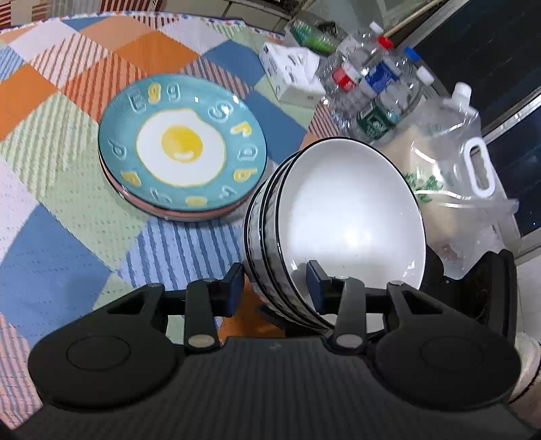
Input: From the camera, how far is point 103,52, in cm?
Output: About 29.0 cm from the camera.
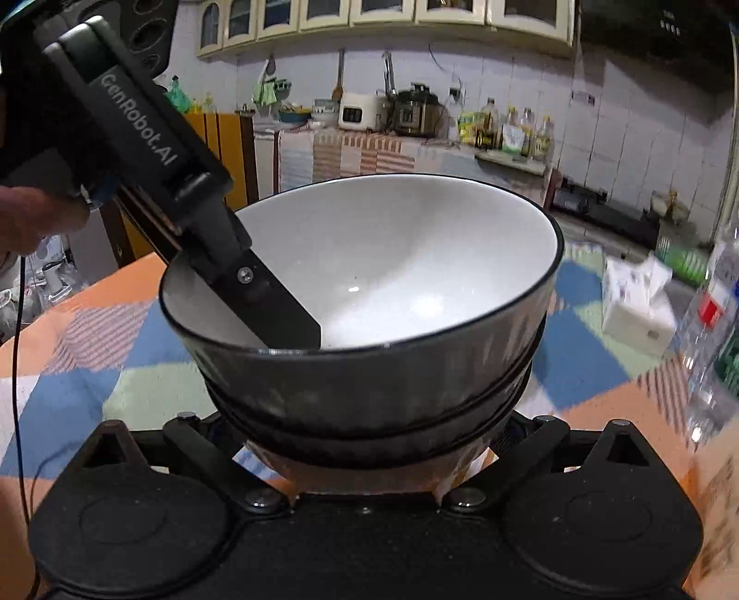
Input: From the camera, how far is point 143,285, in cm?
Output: About 36.7 cm from the camera.
